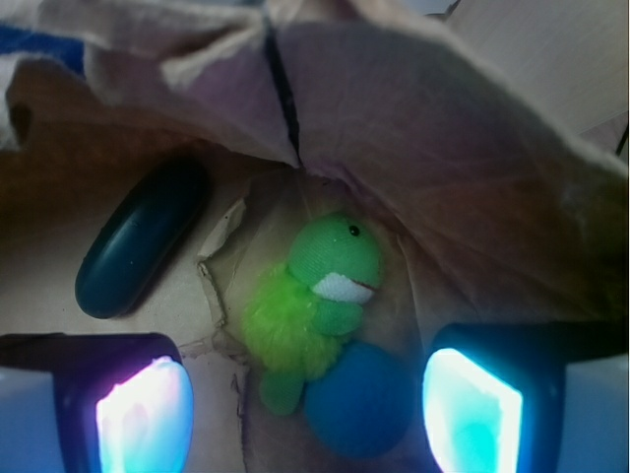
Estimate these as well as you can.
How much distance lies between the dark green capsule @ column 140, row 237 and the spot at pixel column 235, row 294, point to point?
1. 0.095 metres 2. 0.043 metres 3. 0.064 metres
2
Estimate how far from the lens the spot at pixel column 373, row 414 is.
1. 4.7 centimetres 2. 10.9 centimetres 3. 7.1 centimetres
2
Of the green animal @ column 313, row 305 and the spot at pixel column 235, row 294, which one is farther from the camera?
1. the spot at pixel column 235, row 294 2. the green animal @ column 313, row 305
1
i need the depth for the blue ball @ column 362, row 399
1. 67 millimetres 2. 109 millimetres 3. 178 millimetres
2
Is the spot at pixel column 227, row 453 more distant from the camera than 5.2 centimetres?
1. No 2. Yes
2
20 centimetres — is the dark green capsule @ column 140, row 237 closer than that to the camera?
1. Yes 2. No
1
